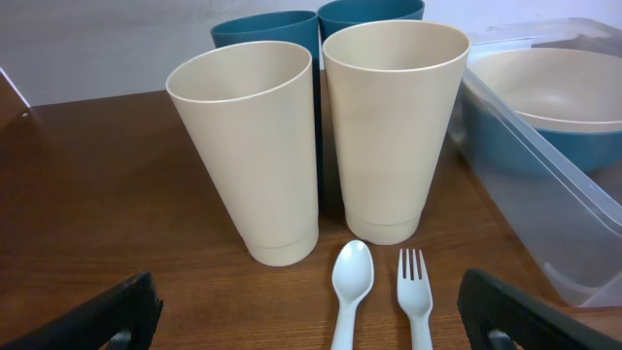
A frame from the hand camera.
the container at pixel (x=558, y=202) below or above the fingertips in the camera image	Above.
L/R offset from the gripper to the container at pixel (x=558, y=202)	Right: 0.163 m.
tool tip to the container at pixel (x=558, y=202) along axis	0.108 m.
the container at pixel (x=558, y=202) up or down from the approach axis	Down.
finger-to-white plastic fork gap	0.178 m.
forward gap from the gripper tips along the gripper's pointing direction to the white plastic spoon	0.126 m.
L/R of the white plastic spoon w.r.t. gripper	Right.
